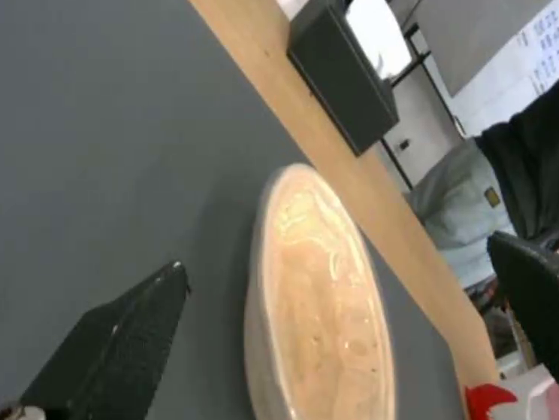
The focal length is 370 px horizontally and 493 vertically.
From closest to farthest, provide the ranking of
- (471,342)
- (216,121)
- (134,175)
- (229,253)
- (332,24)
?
(134,175)
(229,253)
(216,121)
(332,24)
(471,342)

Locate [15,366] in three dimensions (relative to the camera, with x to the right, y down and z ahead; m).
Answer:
(-0.115, 0.052, 0.166)

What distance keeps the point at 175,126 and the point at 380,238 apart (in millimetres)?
392

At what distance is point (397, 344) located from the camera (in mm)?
485

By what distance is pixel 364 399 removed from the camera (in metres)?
0.281

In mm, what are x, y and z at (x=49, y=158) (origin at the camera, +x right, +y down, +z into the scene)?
(-131, -22, 220)

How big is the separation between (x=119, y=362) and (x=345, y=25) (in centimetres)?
55.8

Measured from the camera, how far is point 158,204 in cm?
26.8

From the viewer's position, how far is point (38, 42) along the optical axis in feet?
0.809

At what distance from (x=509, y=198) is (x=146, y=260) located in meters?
1.214

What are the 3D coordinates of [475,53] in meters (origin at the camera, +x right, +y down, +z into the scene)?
(0.812, -0.487, 1.479)

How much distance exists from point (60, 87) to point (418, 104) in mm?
2819

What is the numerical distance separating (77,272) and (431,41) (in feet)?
5.835

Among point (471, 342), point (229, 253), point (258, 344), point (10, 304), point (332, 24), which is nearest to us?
point (10, 304)

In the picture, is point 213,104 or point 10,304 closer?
point 10,304

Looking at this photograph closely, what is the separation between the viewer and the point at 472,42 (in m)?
1.475

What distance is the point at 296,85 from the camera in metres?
0.579

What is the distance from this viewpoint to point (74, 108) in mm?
247

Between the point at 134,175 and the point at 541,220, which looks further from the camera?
the point at 541,220

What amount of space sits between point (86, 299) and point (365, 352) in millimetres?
214

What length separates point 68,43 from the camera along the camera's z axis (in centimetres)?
26.5

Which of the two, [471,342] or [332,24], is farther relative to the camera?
[471,342]

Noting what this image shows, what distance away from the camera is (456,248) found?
124.0cm
